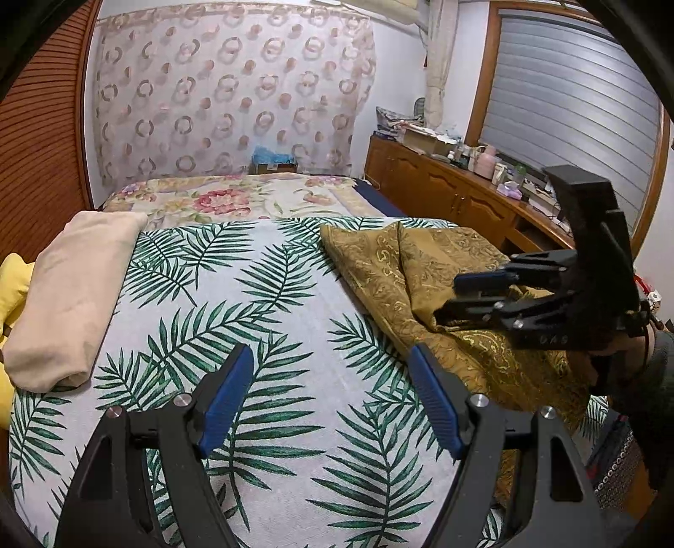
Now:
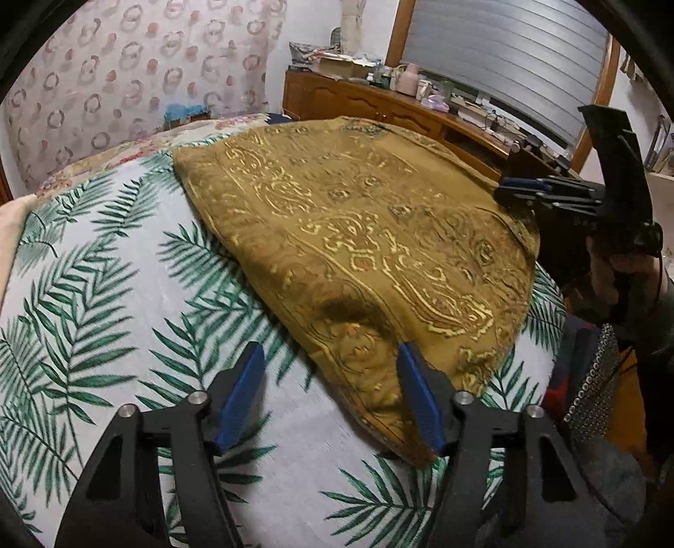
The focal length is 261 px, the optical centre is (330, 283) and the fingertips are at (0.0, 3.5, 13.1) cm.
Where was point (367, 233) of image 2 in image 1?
[501, 352]
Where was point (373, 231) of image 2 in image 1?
[504, 350]
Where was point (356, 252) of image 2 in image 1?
[499, 368]
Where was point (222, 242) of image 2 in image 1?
[396, 344]
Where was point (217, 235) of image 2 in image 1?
[391, 337]
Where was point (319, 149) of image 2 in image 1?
[447, 259]
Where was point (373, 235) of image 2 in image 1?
[504, 354]
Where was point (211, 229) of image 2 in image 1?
[385, 330]
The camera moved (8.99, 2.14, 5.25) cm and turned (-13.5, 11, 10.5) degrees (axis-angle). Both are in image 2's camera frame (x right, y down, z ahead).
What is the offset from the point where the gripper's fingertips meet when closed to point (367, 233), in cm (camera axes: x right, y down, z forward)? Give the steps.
In image 1: (501, 352)
Lens distortion: too large to triangulate
Estimated depth ≈ 16.6 cm
Right of the camera = (x - centre x) * depth / focal length = (367 - 330) * 16.6 / 261 = 2.4 cm
Down from the camera = (y - centre y) * depth / focal length = (233 - 283) * 16.6 / 261 = -3.2 cm
Offset = (right, down, depth) - fingertips = (2.4, -3.2, 16.6) - (0.0, 3.5, 13.1) = (2.4, -6.7, 3.5) cm
Between the fingers? no
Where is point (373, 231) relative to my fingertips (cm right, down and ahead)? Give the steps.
In image 1: (504, 350)
Lens distortion: too large to triangulate
Estimated depth ≈ 16.9 cm
Right of the camera = (x - centre x) * depth / focal length = (373 - 330) * 16.9 / 261 = 2.8 cm
Down from the camera = (y - centre y) * depth / focal length = (231 - 283) * 16.9 / 261 = -3.4 cm
Offset = (right, down, depth) - fingertips = (2.8, -3.4, 16.9) - (0.0, 3.5, 13.1) = (2.8, -6.9, 3.8) cm
Between the fingers? no
